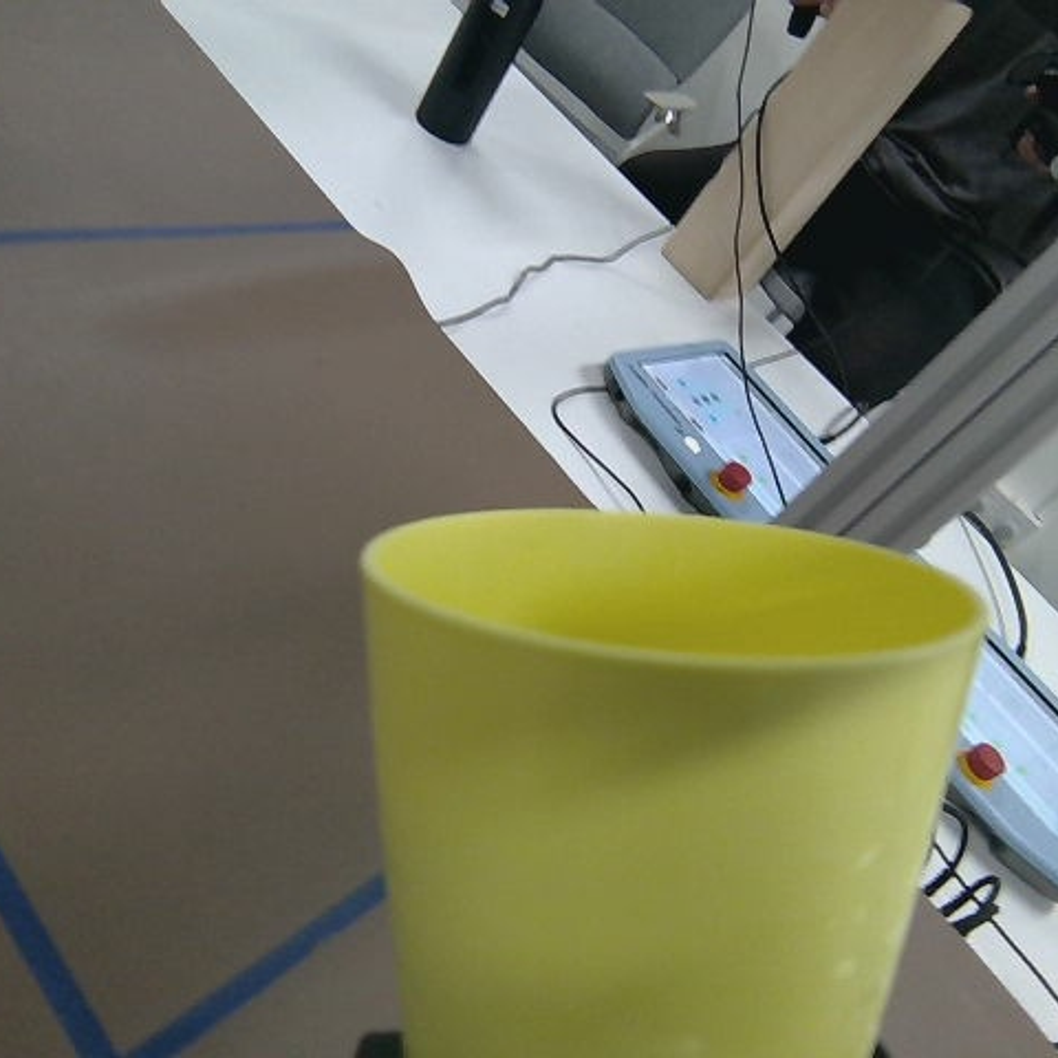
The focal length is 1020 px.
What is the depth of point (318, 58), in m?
1.128
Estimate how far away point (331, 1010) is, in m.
0.373
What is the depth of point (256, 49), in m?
1.067
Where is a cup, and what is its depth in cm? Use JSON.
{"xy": [662, 728], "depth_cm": 12.0}
